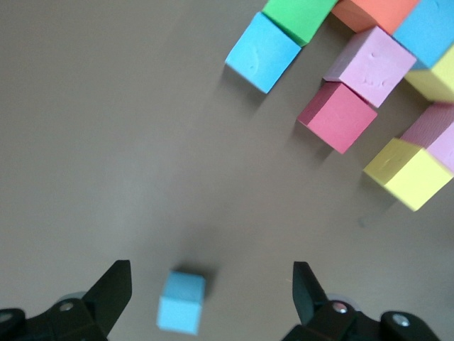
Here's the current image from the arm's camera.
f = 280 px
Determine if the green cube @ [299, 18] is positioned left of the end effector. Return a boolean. false
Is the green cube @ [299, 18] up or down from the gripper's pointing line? The gripper should go up.
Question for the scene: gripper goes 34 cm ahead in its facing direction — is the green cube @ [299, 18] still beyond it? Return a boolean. false
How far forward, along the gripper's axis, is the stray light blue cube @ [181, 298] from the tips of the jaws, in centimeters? It's 23.5 cm.
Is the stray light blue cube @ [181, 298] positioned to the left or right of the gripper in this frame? Left, as far as I can tell.
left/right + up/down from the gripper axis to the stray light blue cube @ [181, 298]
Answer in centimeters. Shift 6.1 cm left and 14.5 cm down.
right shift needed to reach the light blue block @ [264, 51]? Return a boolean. true
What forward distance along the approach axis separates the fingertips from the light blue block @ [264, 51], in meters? Looks like 0.147 m.
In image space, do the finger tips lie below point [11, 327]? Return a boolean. False.
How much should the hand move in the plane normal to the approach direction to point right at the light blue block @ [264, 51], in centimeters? Move 4.8 cm right and 18.1 cm up.
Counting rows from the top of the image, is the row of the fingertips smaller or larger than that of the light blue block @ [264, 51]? The row number is larger for the fingertips.
